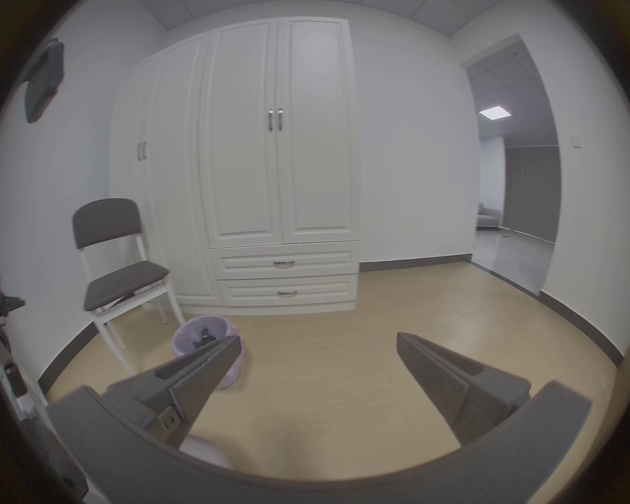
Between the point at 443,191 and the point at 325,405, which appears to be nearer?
the point at 325,405

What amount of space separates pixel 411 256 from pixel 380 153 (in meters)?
1.001

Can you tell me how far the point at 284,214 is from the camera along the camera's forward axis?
0.805 meters

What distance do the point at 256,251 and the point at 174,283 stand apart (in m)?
0.612

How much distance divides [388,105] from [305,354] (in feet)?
6.174

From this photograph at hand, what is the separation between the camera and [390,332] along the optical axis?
80.9cm

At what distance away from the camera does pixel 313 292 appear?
95.0 centimetres

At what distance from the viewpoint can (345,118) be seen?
2.222 feet

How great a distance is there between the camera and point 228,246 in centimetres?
82.7

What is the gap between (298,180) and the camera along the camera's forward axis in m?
0.760

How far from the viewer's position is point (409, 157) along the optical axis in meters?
1.250

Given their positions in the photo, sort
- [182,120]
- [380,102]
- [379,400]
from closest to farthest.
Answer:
[379,400] → [182,120] → [380,102]

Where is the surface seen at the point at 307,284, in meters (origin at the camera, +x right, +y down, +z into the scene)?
(-0.046, 0.180, 0.931)

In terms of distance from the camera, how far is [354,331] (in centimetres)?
84.6

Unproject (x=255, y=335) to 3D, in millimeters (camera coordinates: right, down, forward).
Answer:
(-322, 446, 829)

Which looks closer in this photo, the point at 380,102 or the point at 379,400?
the point at 379,400

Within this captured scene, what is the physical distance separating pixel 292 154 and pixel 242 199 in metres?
0.321

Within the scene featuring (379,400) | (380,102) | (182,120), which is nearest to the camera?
(379,400)

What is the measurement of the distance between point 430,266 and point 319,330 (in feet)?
4.547

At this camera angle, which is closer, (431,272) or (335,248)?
(335,248)

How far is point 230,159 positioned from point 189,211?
1.131 feet

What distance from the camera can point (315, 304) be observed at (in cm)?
98.7

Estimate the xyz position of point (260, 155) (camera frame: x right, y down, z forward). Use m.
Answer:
(-0.257, -0.450, 0.706)
